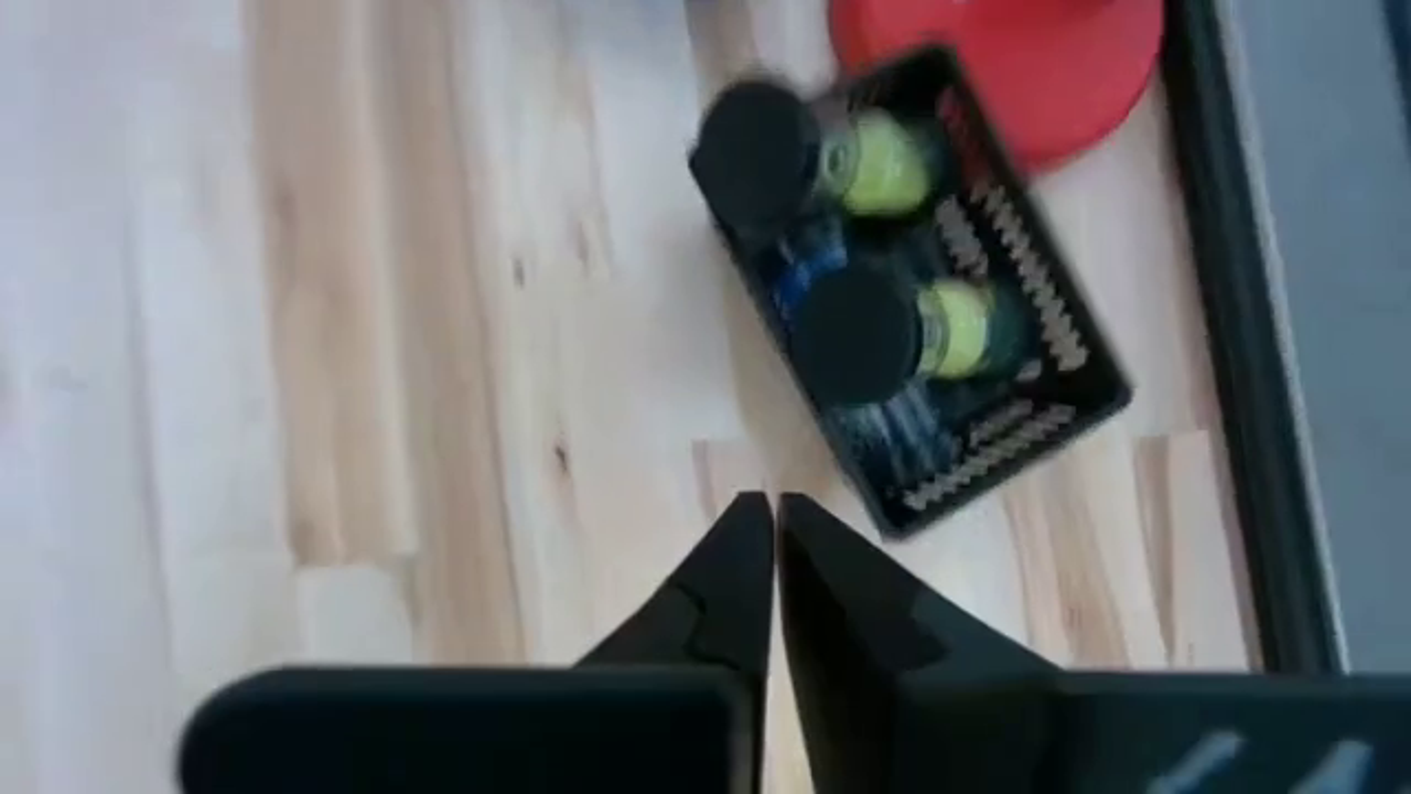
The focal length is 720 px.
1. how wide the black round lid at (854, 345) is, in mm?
about 39 millimeters
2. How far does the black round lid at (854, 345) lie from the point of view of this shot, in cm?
about 22 centimeters
